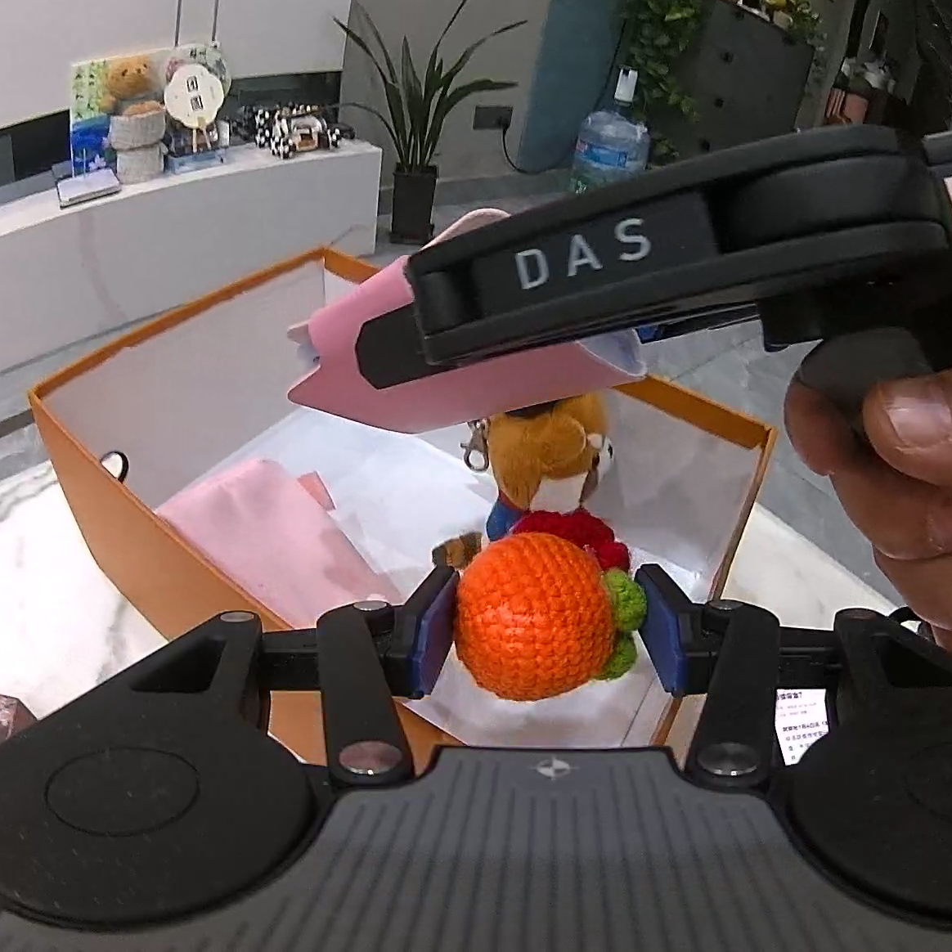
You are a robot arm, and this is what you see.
In the wrist camera image, does the pink wallet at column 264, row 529 need to be moved right or left to be at the crocheted orange at column 532, row 625?
Answer: right
Which way, up or down in the image, would the plush toy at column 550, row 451 have to slide to end up at the crocheted orange at column 532, row 625?
Answer: down
Moving the pink wallet toward the plush toy: is that a move to the left or to the right in this view?
Answer: right
Does the width of the crocheted orange at column 532, row 625 exceed 2.4cm? Return a boolean.
Answer: true
Suppose the pink wallet doesn't move. Would the crocheted orange at column 532, row 625 have to travel farther from the camera or closer to the camera to reach it?
Answer: farther
